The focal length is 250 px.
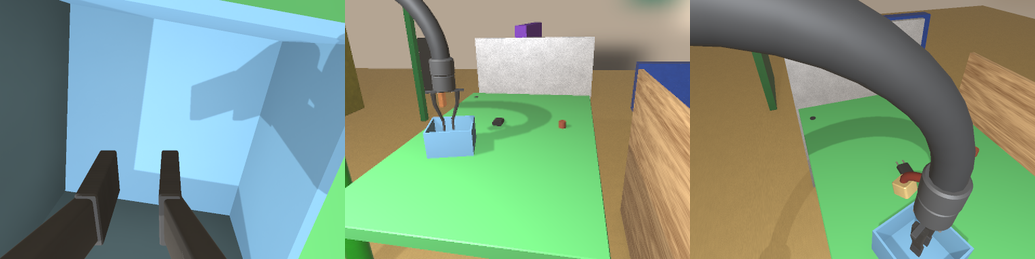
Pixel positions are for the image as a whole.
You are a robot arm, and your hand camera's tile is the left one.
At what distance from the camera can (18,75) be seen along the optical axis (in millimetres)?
96

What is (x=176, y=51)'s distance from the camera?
0.456ft

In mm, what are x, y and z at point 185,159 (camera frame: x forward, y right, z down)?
(162, 8, 19)

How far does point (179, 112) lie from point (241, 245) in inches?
3.34

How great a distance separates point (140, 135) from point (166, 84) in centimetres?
3.6

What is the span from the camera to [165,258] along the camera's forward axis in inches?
5.23

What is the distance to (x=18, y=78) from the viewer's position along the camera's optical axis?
9.6 centimetres

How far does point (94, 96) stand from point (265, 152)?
0.331 feet

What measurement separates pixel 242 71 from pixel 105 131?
8.8cm

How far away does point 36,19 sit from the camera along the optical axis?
0.102 m

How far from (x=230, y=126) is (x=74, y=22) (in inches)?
4.12

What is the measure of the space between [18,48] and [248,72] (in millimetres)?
111

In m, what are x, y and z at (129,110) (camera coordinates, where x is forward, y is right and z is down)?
(0.151, -0.025, -0.012)

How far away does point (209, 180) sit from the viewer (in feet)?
0.548

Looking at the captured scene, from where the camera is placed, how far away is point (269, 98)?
14.1 cm

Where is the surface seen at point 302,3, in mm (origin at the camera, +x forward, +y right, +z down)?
(134, 68, -66)

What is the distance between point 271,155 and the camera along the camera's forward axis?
0.421ft

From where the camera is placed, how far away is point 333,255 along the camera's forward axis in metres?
0.192
